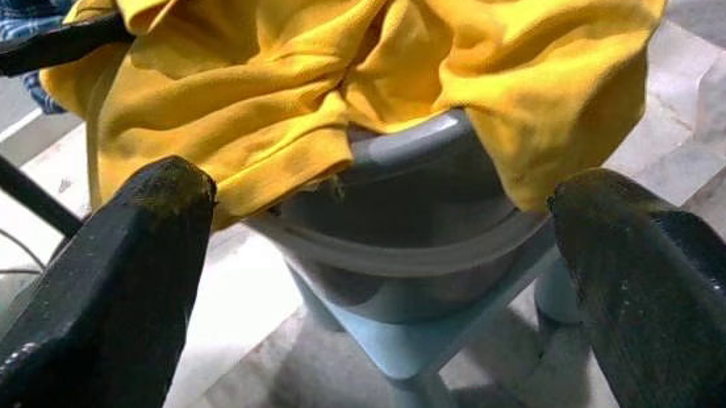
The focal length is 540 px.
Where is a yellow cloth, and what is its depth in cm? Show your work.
Position in the image: (299, 5)
Opposite edges: (108, 46), (643, 46)
Span in the image = 643 − 108 = 535 px
Real span ≈ 24.2 cm
Depth = focal length × real span ÷ span in the image = 540 × 24.2 ÷ 535 = 24.4 cm
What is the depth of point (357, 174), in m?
0.227
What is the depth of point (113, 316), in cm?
6.3
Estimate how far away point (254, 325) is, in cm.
82.6
